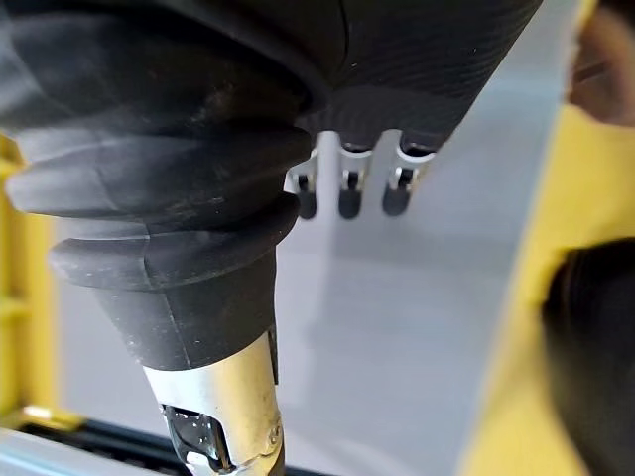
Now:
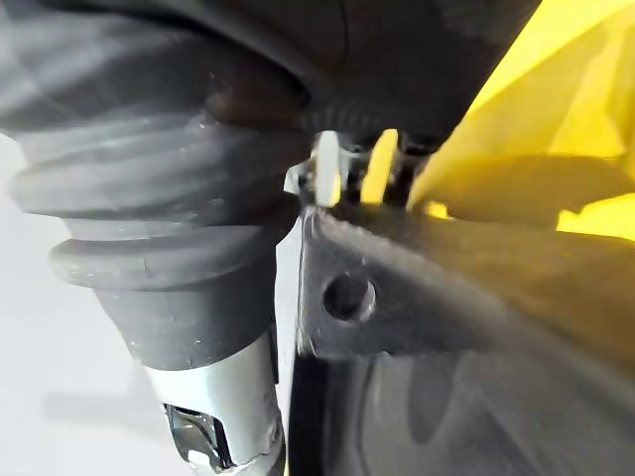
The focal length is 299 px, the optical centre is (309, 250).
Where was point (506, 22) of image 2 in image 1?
on the gripper
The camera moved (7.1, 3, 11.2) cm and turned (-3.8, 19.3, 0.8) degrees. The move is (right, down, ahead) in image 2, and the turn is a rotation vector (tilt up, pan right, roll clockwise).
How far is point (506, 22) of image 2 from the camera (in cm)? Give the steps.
In image 1: it moves with the camera, so can't triangulate
Depth by eye ≈ 6.3 cm
